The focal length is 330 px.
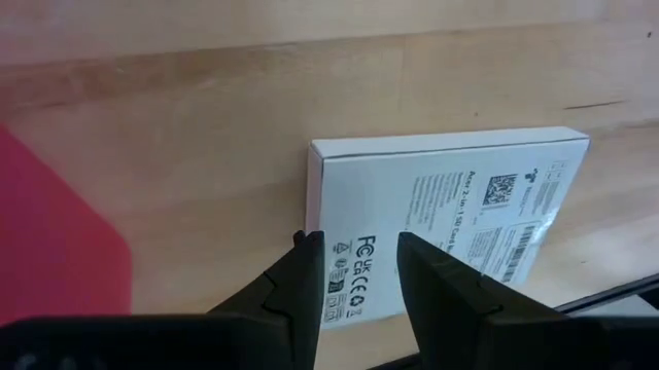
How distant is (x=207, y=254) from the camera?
4.83 inches

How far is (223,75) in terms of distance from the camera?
0.307ft

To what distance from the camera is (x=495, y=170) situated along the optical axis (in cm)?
12.4

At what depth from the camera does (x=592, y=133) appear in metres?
0.152

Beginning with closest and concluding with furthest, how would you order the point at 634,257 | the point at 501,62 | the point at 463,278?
the point at 463,278 < the point at 501,62 < the point at 634,257

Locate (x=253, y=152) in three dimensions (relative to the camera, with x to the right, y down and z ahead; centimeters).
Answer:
(-2.5, -1.2, 10.8)

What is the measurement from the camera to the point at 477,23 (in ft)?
0.354

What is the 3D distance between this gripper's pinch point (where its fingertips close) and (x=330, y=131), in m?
0.040

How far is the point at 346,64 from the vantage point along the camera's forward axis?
10.2 cm

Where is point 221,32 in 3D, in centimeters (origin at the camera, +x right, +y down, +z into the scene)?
(-2.9, -4.1, 8.8)

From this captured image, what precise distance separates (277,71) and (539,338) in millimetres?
88

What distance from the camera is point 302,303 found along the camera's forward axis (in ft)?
0.212

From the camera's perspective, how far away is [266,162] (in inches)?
4.37

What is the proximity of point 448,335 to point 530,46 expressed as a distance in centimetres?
10.6

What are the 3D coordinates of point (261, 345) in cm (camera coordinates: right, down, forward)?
(-0.9, 2.0, 4.1)

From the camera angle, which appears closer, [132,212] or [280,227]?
[132,212]

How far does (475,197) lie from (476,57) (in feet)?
0.168

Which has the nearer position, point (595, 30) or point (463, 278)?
point (463, 278)

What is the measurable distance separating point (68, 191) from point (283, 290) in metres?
0.076

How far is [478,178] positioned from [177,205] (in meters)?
0.106

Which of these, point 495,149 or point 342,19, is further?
point 495,149

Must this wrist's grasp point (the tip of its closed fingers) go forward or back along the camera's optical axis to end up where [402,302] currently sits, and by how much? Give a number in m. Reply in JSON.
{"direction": "forward", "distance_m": 0.038}

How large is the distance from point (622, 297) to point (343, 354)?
0.234 metres

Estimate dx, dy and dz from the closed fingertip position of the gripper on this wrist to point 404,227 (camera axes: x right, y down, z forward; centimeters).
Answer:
(1.6, -0.5, 1.3)

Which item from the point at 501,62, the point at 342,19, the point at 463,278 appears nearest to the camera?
the point at 463,278

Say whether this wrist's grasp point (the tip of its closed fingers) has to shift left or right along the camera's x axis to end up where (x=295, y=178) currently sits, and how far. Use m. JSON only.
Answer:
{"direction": "left", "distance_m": 0.023}

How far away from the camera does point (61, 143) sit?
90 mm
